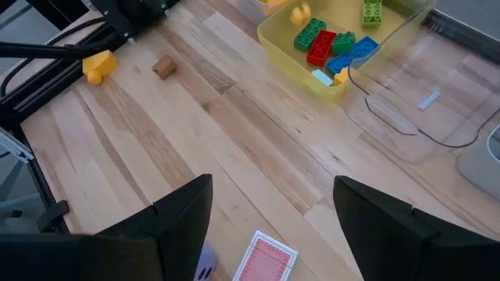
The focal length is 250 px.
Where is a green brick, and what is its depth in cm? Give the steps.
Pixel: (344, 42)
Endpoints: (343, 33), (343, 53)
Size in pixels = 53 - 33 = 20 px
Physical size ~ 3.5 cm
Depth = focal length * physical size / size in pixels = 250 * 3.5 / 20 = 43.8 cm
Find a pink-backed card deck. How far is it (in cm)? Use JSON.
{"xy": [269, 257], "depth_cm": 36.1}
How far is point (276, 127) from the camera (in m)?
0.444
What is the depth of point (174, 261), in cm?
6.8
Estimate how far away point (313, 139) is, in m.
0.424
